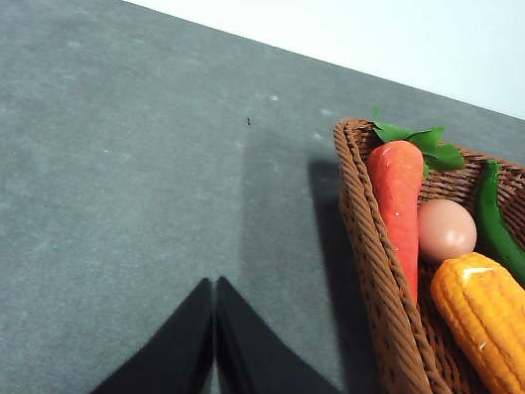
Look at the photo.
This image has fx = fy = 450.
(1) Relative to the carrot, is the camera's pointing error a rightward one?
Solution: no
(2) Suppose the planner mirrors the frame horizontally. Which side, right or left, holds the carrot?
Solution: left
